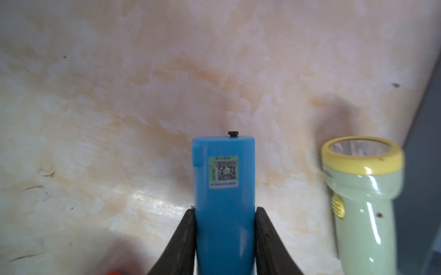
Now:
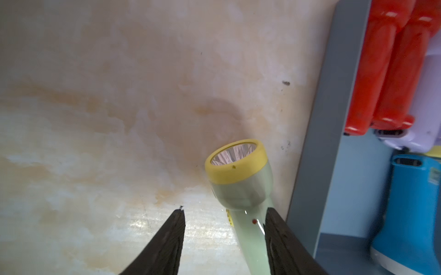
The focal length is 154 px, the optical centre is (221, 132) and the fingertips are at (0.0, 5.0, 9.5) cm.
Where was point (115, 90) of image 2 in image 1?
[248, 73]
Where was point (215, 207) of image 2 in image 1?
[313, 197]
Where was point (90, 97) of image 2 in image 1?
[228, 77]
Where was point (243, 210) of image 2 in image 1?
[367, 202]
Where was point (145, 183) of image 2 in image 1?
[259, 163]
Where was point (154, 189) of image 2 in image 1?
[265, 170]
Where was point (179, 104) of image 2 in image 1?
[298, 94]
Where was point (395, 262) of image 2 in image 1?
out of view
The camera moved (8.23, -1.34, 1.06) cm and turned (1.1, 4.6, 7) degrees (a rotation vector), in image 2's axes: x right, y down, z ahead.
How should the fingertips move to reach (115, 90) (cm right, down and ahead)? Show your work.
In image 1: (248, 73)
Lens distortion: small
Corrected for the turn = (248, 73) rotated by (-1.1, -4.6, -7) degrees = (228, 75)
Disparity in x = 228 - 115 = 113 px
Pixels from centre = 228 - 221 = 7 px
Depth = (focal length × move right - pixels from centre × move ahead) / disparity = (154 × 8.23 - 7 × 1.06) / 113 = (1267.42 - 7.42) / 113 = 1260 / 113 = 11.2 cm
Right of the camera ≈ -7.8 cm
Down from the camera ≈ -2.9 cm
Offset = (right, down, depth) - fingertips = (-7.8, -2.9, 11.2) - (0.0, 5.0, 9.5) = (-7.8, -7.9, 1.7) cm
If I closed now, would that point be between the fingertips? no
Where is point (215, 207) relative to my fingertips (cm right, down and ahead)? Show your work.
In image 1: (313, 197)
Lens distortion: small
Corrected for the turn = (313, 197) rotated by (-1.1, -4.6, -7) degrees = (305, 187)
Disparity in x = 305 - 215 = 90 px
Pixels from centre = 305 - 221 = 84 px
Depth = (focal length × move right - pixels from centre × move ahead) / disparity = (154 × 8.23 - 84 × 1.06) / 90 = (1267.42 - 89.04) / 90 = 1178.38 / 90 = 13.1 cm
Right of the camera ≈ -0.5 cm
Down from the camera ≈ 6.0 cm
Offset = (right, down, depth) - fingertips = (-0.5, 6.0, 13.1) - (0.0, 5.0, 9.5) = (-0.5, 1.0, 3.6) cm
If I closed now, would that point be between the fingertips? no
